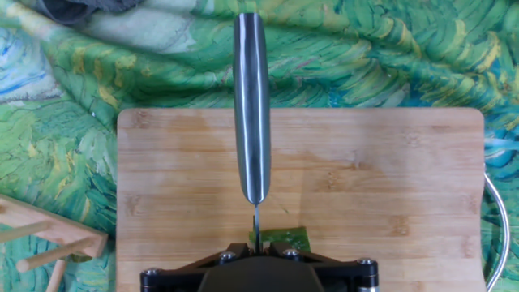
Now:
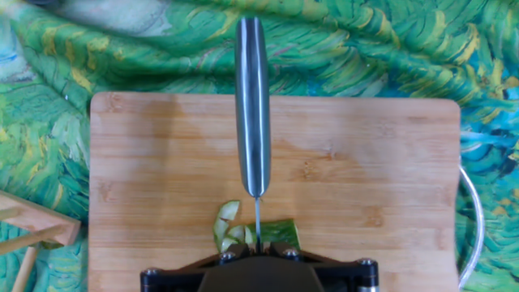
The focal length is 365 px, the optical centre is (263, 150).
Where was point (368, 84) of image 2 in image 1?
[390, 94]
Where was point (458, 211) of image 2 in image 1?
[483, 218]
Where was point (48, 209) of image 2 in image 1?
[76, 223]
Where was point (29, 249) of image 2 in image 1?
[58, 262]
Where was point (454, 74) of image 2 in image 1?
[476, 82]
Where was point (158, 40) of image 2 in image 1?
[183, 56]
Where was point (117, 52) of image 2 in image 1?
[144, 69]
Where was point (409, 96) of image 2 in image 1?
[432, 105]
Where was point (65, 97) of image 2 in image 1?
[92, 114]
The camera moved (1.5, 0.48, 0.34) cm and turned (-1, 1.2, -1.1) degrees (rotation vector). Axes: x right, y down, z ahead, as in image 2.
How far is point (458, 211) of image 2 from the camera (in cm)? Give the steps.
Same point in image 1: (483, 218)
Lens distortion: small
Corrected for the turn = (483, 218) rotated by (1, -1.2, 1.1) degrees = (471, 215)
Shift in x = 471 - 458 = 13 px
Pixels from centre = 471 - 263 = 208 px
Depth = (focal length · move right - pixels from centre · move ahead) / shift = (365 · 1.5 - 208 · 0.34) / 13 = (547.5 - 70.72) / 13 = 476.78 / 13 = 36.7 cm
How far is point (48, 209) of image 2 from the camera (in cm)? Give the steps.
Same point in image 1: (76, 223)
Lens distortion: small
Corrected for the turn = (76, 223) rotated by (1, -1.2, 1.1) degrees = (66, 213)
Shift in x = 66 - 48 = 18 px
Pixels from centre = 66 - 263 = -197 px
Depth = (focal length · move right - pixels from centre · move ahead) / shift = (365 · 1.5 - (-197) · 0.34) / 18 = (547.5 - (-66.98)) / 18 = 614.48 / 18 = 34.1 cm
